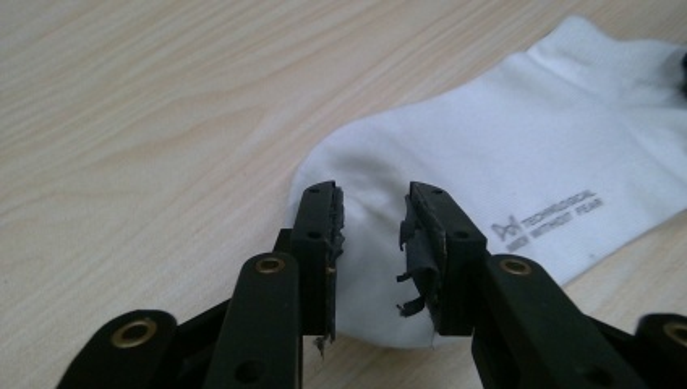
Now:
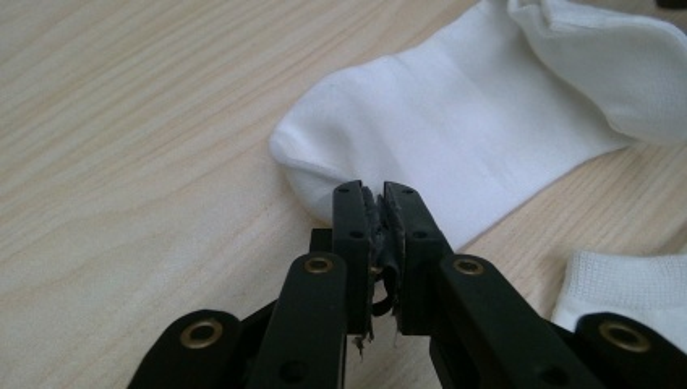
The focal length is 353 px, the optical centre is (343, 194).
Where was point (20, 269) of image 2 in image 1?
[142, 138]
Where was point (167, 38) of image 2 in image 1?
out of view
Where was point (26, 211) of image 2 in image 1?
[144, 99]
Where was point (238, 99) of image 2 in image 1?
[310, 21]
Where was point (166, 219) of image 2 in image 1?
[255, 104]
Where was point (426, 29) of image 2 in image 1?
out of view
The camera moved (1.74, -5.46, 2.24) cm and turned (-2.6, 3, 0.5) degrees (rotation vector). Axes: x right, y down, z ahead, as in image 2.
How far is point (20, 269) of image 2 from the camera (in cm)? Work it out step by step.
In image 1: (142, 138)
Lens distortion: small
Without the rotation = (142, 138) rotated by (2.6, -3, -0.5) degrees = (114, 121)
Disparity in y = 121 - 269 = -148 px
Pixels from centre = 121 - 194 = -73 px
Depth = (focal length · move down - pixels from centre · move ahead) / disparity = (353 · (-5.46) - (-73) · 2.24) / (-148) = (-1927.38 - (-163.52)) / (-148) = -1763.86 / (-148) = 11.9 cm
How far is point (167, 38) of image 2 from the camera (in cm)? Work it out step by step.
In image 1: out of view, so can't triangulate
Estimated depth ≈ 16.0 cm
